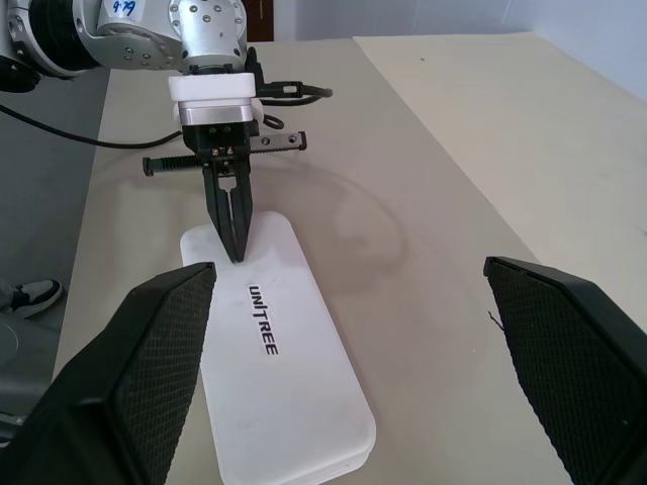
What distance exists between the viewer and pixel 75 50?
29.2cm

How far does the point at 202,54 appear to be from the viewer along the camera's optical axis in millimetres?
261

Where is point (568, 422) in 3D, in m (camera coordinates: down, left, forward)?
(0.032, -0.044, 0.068)

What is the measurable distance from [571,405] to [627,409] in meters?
0.011

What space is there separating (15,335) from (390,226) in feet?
1.217

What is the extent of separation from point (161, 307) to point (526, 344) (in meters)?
0.073

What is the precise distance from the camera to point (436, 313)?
291mm

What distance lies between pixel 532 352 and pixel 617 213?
409mm

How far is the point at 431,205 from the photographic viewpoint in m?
0.379

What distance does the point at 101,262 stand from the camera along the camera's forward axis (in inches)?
12.05

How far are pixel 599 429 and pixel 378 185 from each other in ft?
1.123

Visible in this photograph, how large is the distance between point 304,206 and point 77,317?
197 mm

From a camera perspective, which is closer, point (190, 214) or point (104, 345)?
point (104, 345)

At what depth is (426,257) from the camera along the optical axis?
33.1 centimetres

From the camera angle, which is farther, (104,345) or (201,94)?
(201,94)

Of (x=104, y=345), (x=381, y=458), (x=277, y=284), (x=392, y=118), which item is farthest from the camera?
(x=392, y=118)

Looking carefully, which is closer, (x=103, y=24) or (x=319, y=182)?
(x=103, y=24)

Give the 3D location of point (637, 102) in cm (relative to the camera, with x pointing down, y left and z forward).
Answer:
(-20.2, -46.2, 57.0)

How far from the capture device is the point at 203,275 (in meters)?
0.093

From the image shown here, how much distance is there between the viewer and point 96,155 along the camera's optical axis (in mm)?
394

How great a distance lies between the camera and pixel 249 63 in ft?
0.943

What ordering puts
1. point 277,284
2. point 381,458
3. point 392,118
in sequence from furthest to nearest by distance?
1. point 392,118
2. point 277,284
3. point 381,458

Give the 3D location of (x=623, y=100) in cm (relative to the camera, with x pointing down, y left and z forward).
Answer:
(-20.6, -44.4, 57.3)
